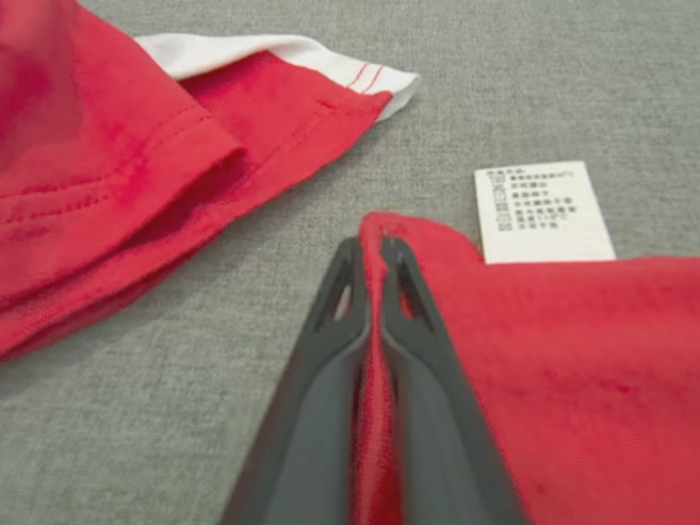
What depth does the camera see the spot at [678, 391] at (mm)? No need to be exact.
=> 91mm
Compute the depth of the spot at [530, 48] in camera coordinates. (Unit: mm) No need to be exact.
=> 158mm
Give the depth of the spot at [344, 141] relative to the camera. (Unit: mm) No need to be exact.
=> 127mm
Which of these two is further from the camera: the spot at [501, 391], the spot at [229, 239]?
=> The spot at [229, 239]
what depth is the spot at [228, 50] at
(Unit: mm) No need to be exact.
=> 146mm
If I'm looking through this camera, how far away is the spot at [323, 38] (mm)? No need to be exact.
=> 167mm
